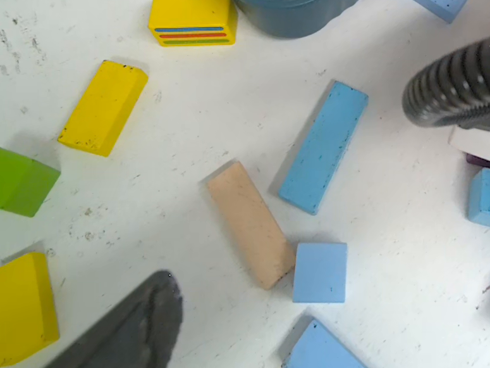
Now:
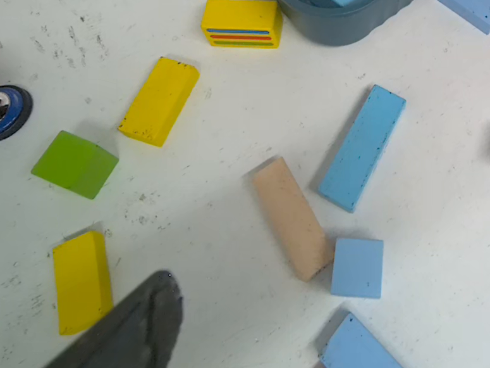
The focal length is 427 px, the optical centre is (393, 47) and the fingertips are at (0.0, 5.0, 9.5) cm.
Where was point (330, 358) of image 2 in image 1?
[294, 367]
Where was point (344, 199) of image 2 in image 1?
[306, 201]
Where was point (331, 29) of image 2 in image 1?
[288, 22]
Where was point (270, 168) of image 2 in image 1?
[227, 173]
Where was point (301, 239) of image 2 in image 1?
[261, 245]
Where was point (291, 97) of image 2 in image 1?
[248, 96]
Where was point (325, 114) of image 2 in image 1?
[284, 113]
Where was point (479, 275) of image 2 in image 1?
[445, 270]
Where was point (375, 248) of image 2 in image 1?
[338, 251]
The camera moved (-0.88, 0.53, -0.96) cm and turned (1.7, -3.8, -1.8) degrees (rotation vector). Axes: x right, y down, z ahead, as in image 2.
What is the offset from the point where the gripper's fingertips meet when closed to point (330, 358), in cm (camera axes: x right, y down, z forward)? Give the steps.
Same point in image 1: (294, 367)
Lens distortion: small
With the camera's turn undone = (294, 367) rotated by (-1.7, 3.8, 1.8) degrees = (311, 380)
Disparity in y = 380 − 358 = 22 px
Pixels from centre = 380 − 47 = 333 px
Depth = (focal length × move down − pixels from centre × move ahead) / disparity = (427 × 0.53 − 333 × (-0.96)) / 22 = (226.31 − (-319.68)) / 22 = 545.99 / 22 = 24.8 cm
Right of the camera ≈ -3.6 cm
Down from the camera ≈ 16.9 cm
From the fingertips = (right, down, depth) − fingertips = (-3.6, 16.9, 24.8) − (0.0, 5.0, 9.5) = (-3.6, 11.9, 15.3) cm
Is that point where the fingertips would close? no
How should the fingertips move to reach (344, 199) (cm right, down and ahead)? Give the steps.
Same point in image 1: (306, 201)
Lens distortion: small
With the camera's turn undone = (306, 201) rotated by (-1.7, 3.8, 1.8) degrees = (329, 211)
Disparity in x = 329 − 344 = -15 px
Pixels from centre = 329 − 393 = -64 px
Depth = (focal length × move right − pixels from centre × move ahead) / disparity = (427 × (-0.88) − (-64) × (-0.96)) / (-15) = (-375.76 − 61.44) / (-15) = -437.2 / (-15) = 29.1 cm
Right of the camera ≈ -3.3 cm
Down from the camera ≈ 9.7 cm
From the fingertips = (right, down, depth) − fingertips = (-3.3, 9.7, 29.1) − (0.0, 5.0, 9.5) = (-3.3, 4.7, 19.6) cm
Is that point where the fingertips would close? no
